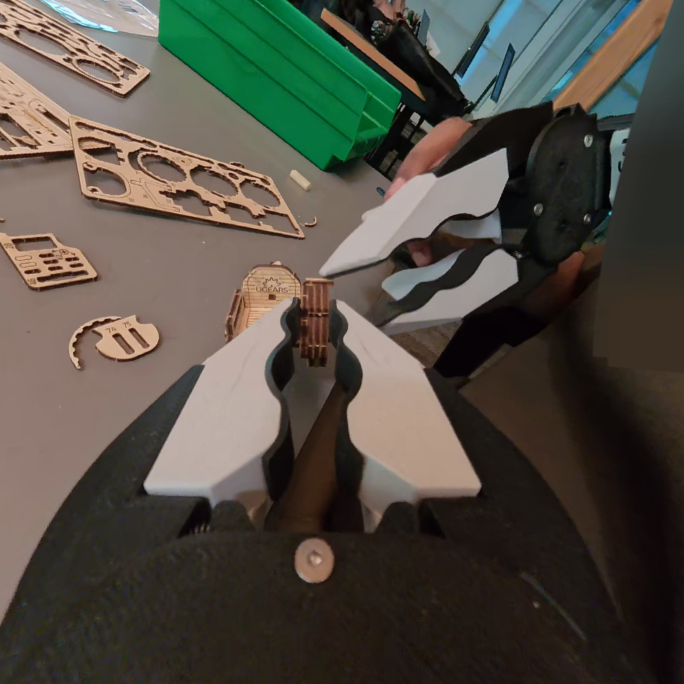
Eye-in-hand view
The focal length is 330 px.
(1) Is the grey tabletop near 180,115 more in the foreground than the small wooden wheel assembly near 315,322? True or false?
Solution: False.
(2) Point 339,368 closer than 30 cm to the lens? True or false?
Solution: True.
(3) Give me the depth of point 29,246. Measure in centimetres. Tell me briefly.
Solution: The depth of point 29,246 is 15.4 cm.
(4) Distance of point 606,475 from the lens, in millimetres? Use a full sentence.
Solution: From where the picture was taken, point 606,475 is about 174 mm away.
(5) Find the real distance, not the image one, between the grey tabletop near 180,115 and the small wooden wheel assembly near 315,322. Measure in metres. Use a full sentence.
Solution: The straight-line distance between the grey tabletop near 180,115 and the small wooden wheel assembly near 315,322 is 0.315 m.
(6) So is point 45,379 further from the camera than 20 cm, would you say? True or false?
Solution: False.
